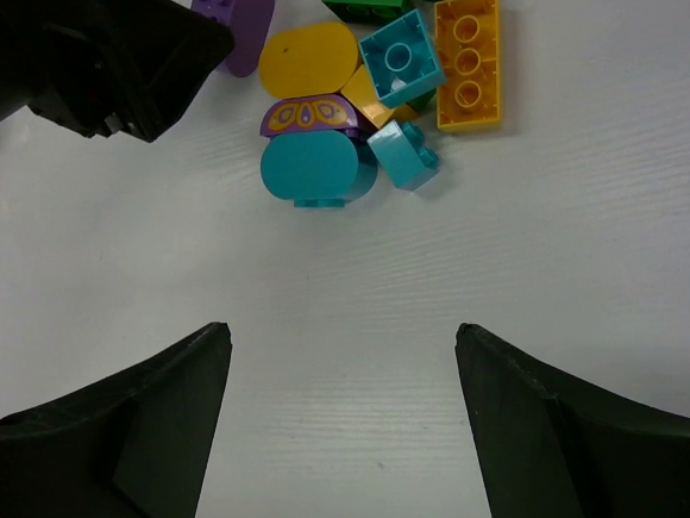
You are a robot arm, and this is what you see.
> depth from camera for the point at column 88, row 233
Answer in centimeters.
38.6
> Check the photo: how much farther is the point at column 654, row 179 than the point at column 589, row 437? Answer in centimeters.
15.7
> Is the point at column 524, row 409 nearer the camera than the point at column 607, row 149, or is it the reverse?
point at column 524, row 409
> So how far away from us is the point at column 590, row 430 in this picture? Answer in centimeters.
6.6
